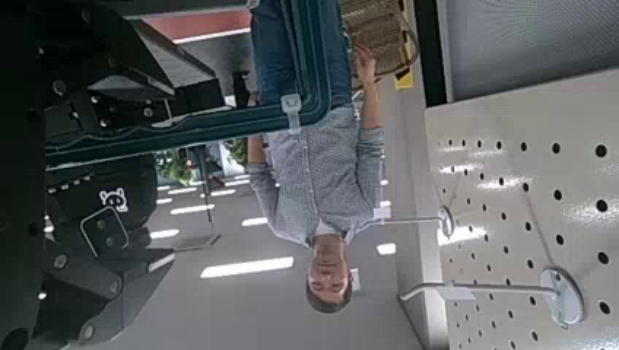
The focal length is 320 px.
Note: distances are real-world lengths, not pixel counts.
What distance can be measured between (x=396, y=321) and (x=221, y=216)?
431.7 centimetres

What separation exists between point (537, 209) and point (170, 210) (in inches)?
269.63

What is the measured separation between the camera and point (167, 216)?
6.249 metres

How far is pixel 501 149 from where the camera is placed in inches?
9.57

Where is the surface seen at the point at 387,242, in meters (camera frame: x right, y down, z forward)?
(1.040, 0.878, 4.325)

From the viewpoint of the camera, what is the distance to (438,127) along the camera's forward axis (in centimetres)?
35.4

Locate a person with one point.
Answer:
[329, 175]

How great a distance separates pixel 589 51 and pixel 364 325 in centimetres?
308.6

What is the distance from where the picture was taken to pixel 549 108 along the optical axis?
0.619 feet

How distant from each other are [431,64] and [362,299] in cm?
322.0

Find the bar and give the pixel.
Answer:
(190, 131)

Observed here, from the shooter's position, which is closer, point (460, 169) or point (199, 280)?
point (460, 169)

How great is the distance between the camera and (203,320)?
345.9cm

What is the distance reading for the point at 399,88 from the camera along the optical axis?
2.138m

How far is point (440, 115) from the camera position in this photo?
1.138ft

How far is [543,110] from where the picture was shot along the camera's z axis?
193 millimetres

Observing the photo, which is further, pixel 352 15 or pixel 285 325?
pixel 285 325

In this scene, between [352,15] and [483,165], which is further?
[352,15]

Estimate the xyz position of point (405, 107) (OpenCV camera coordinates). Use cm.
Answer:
(64.7, -49.6, 218.5)
